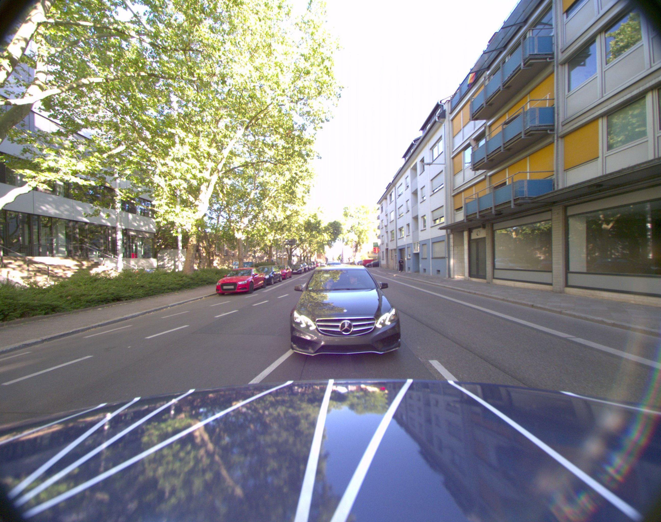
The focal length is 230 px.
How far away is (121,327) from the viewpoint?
6.87 m

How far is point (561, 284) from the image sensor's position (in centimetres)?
891

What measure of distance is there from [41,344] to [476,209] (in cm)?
1620

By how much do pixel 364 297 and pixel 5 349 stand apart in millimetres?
7865

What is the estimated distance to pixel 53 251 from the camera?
1791 centimetres

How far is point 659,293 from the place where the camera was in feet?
20.7

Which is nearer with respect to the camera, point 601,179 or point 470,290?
point 601,179

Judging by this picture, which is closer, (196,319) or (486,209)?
(196,319)

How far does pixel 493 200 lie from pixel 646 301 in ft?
18.9

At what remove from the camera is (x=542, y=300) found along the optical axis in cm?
849

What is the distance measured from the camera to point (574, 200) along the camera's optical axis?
8.34 metres

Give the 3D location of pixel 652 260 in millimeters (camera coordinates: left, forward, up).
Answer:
(-20329, 14693, 220)

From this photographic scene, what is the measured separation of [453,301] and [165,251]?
4189 cm

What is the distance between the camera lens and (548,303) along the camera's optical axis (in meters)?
7.99

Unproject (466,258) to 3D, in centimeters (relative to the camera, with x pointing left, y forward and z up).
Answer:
(-887, 1527, 34)

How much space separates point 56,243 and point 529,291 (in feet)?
107

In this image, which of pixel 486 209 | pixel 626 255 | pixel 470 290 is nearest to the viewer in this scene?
pixel 486 209

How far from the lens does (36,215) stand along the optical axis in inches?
659

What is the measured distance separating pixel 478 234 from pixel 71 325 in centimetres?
1853

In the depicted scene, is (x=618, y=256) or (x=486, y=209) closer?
(x=486, y=209)

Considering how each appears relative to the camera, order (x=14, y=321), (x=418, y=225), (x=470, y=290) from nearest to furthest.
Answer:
(x=14, y=321) → (x=470, y=290) → (x=418, y=225)

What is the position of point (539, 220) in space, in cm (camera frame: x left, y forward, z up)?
(-888, 993, 185)

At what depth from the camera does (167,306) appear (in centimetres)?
959
